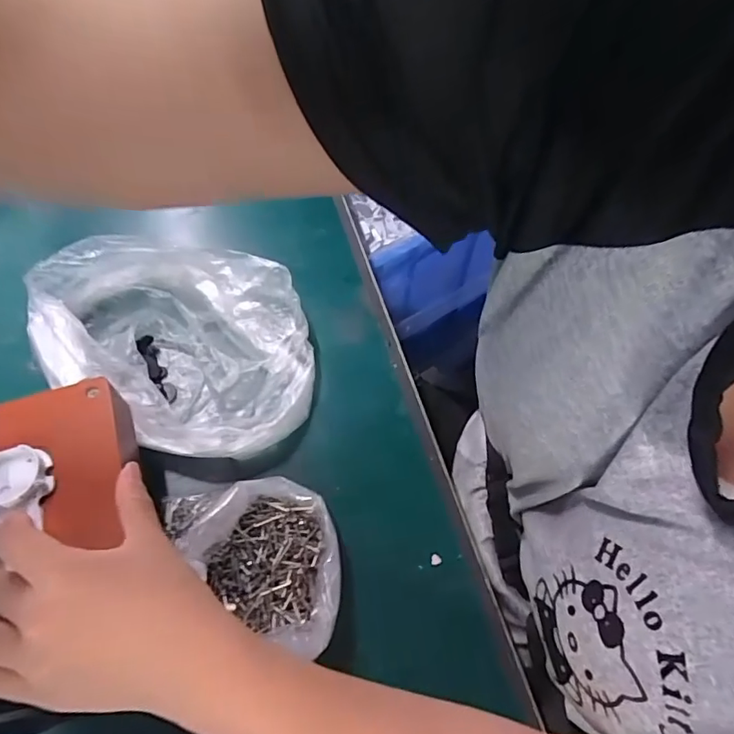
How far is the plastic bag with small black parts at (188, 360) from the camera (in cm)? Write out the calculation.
Opposite edges: (32, 349), (314, 349)
Physical size ≈ 21.9 cm
Size in pixels = 314 − 32 = 282 px
Focal length ≈ 520 px
Depth = focal length × physical size / size in pixels = 520 × 21.9 / 282 = 40.4 cm
